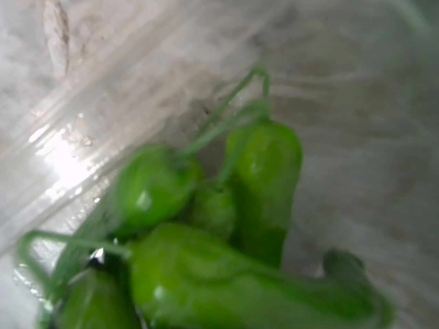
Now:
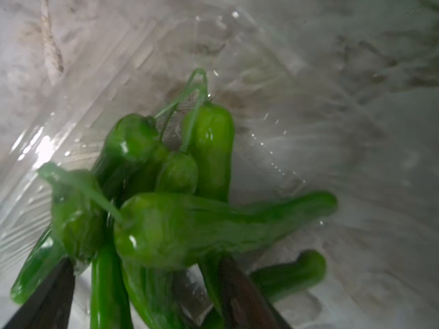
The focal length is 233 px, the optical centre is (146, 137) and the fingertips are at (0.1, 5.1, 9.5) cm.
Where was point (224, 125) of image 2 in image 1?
[288, 152]
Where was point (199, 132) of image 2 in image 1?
[247, 159]
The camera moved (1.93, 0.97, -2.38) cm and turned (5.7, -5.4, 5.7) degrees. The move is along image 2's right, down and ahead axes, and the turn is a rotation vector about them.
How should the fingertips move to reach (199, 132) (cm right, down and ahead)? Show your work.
Same point in image 1: (247, 159)
Lens distortion: small
Corrected for the turn = (247, 159) rotated by (-5.7, 5.4, -5.7) degrees = (279, 172)
Disparity in x = 279 - 199 = 80 px
Pixels from centre = 279 - 146 = 133 px
Depth = (focal length * move right - pixels from centre * move ahead) / disparity = (233 * 1.93 - 133 * (-2.38)) / 80 = (449.69 - (-316.54)) / 80 = 766.23 / 80 = 9.6 cm
Right of the camera = (x - centre x) * depth / focal length = (199 - 146) * 9.6 / 233 = 2.2 cm
Down from the camera = (y - centre y) * depth / focal length = (132 - 137) * 9.6 / 233 = -0.2 cm
From the fingertips = (right, down, depth) - fingertips = (2.2, -0.2, 9.6) - (0.1, 5.1, 9.5) = (2.1, -5.3, 0.1) cm
Between the fingers? no
